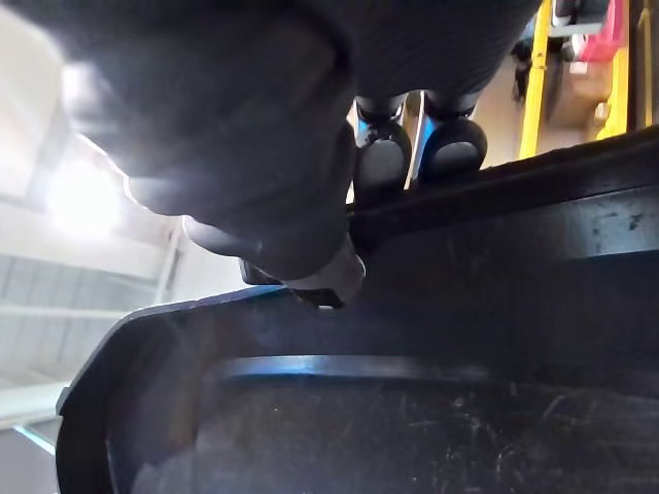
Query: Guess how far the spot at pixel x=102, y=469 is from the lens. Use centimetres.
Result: 22.6
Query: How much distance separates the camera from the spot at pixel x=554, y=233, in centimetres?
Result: 9.8
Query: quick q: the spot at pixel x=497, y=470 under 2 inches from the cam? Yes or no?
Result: No
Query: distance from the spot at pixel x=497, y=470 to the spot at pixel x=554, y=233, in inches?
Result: 2.9
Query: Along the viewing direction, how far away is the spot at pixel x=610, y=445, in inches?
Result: 3.1
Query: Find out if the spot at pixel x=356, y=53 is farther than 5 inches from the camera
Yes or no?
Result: No
